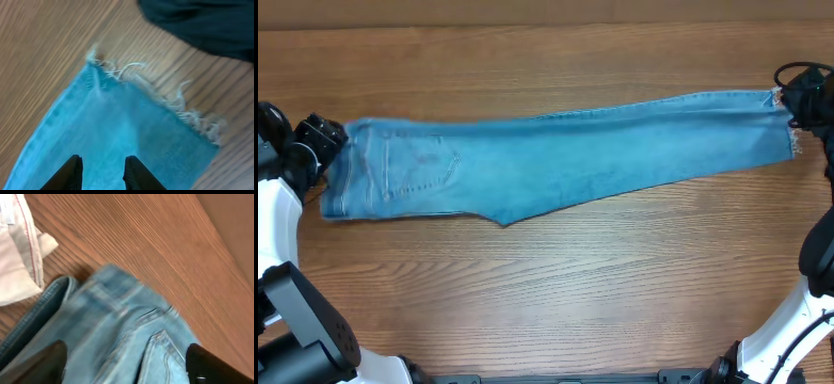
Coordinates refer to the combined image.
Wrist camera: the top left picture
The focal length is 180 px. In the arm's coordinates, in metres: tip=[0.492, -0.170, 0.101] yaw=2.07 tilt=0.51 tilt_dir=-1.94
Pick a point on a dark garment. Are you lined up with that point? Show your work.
Dark garment: pixel (216, 28)
Where the gripper would land: (136, 127)
Offset right in the image ≈ 0.069 m
Offset up in the image ≈ 0.093 m
Image right, in the arm's axes = (cos(yaw), sin(yaw)) = (cos(2.07), sin(2.07)) = (-0.479, 0.878)
Image up, in the arm's axes = (-sin(yaw), cos(yaw)) = (-0.878, -0.479)
Move = offset right × image right + offset up × image up = 0.069 × (-0.479, 0.878) + 0.093 × (-0.878, -0.479) = (-0.115, 0.016) m
Target = tip + move = (0.492, -0.170) + (-0.115, 0.016) = (0.377, -0.154) m
Distance to move = √((-0.115)² + 0.016²) = 0.116 m
Lined up (within 0.02 m)? 0.116 ≥ 0.02, so no
